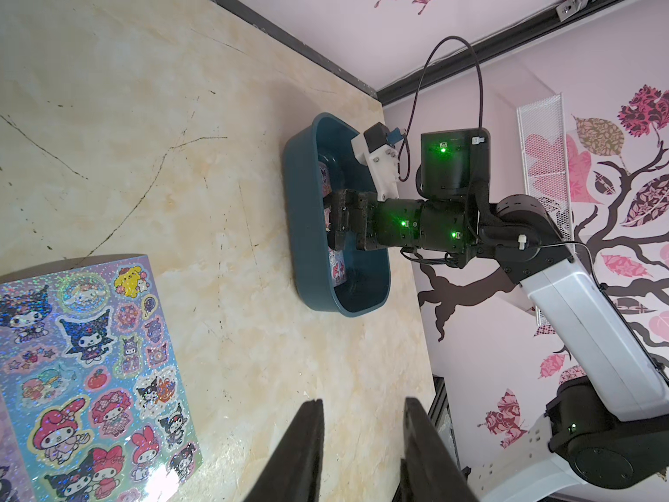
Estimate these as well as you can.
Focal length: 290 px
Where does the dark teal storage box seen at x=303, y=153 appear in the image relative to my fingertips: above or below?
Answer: above
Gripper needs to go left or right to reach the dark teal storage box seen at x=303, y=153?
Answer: left
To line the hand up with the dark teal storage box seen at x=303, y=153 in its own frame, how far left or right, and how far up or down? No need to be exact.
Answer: left 2 in and up 1 in
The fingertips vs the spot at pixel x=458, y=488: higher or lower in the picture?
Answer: higher
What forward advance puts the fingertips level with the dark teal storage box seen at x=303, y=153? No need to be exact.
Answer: around 11 in
